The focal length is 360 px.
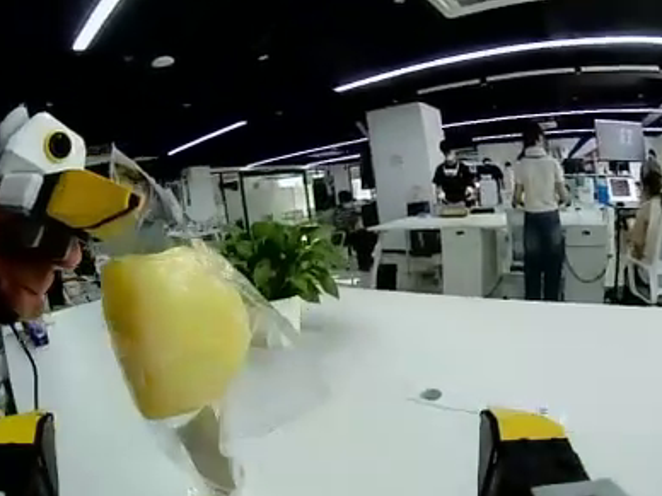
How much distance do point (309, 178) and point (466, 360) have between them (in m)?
5.103

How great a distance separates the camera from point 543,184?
2.269 meters

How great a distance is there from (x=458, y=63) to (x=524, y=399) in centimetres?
468.0

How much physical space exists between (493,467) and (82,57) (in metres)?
3.677

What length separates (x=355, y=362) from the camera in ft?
2.495

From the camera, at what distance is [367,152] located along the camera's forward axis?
602.0cm

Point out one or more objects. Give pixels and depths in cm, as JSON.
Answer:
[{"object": "large yellow block", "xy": [174, 328], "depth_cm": 11.5}, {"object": "white tabletop", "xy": [401, 471], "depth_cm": 41.2}]

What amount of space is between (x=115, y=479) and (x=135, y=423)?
166mm

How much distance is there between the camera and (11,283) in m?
0.174

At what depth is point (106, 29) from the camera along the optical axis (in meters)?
2.096

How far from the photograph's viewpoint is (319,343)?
34.88 inches

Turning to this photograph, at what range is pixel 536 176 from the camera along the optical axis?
2.293m

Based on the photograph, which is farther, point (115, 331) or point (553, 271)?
point (553, 271)

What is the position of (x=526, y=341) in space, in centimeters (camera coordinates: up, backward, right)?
(-20.9, -73.1, 46.5)

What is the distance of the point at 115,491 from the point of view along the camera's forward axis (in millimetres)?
352

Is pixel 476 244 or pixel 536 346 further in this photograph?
pixel 476 244

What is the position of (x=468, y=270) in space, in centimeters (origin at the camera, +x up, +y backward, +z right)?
(-18.9, -309.0, 125.3)
